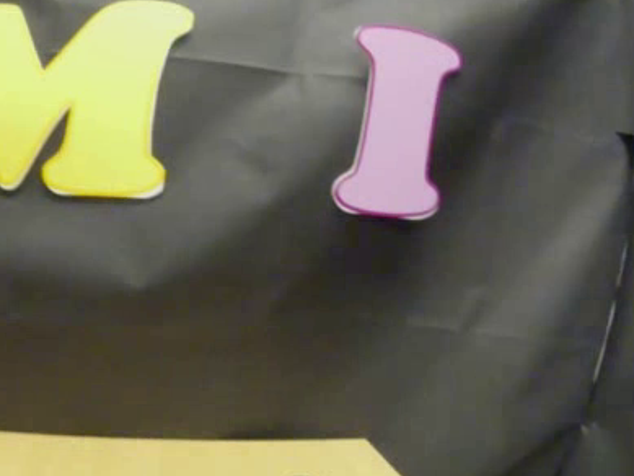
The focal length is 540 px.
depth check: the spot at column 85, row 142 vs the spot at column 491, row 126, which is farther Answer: The spot at column 491, row 126.
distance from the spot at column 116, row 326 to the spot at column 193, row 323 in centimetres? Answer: 9.8 centimetres.
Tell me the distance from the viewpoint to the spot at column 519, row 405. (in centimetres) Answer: 78.1 centimetres.
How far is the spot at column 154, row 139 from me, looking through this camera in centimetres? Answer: 62.3 centimetres.
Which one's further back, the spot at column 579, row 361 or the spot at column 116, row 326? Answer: The spot at column 579, row 361.
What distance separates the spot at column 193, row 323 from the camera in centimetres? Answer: 64.0 centimetres.
